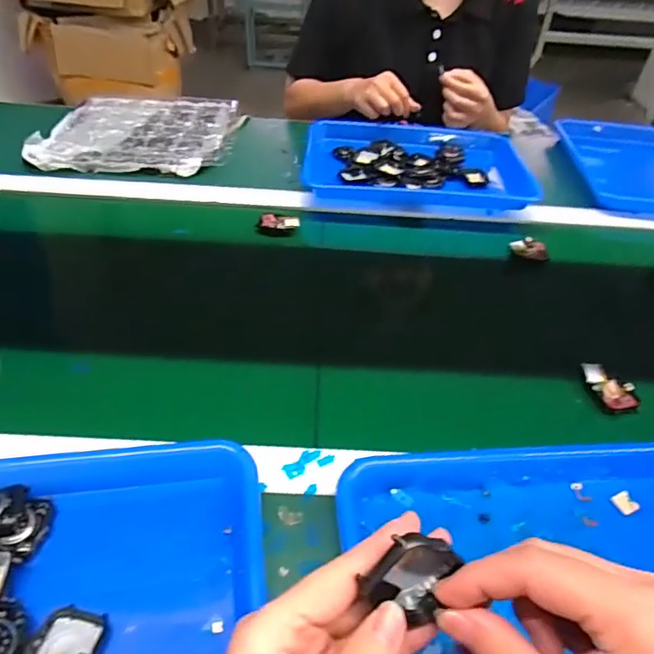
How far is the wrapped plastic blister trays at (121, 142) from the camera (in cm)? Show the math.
Opposite edges: (30, 135), (230, 143)
True size: about 33.5 cm
Apparent size = sqrt((230 - 30)^2 + (143 - 135)^2) = 200 px
Focal length: about 520 px
Distance = focal length * true size / apparent size = 520 * 33.5 / 200 = 87.1 cm
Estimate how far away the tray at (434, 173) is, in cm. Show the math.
Opposite edges: (300, 173), (540, 190)
True size: about 37.8 cm
Apparent size = sqrt((540 - 300)^2 + (190 - 173)^2) = 241 px
Distance = focal length * true size / apparent size = 520 * 37.8 / 241 = 81.6 cm
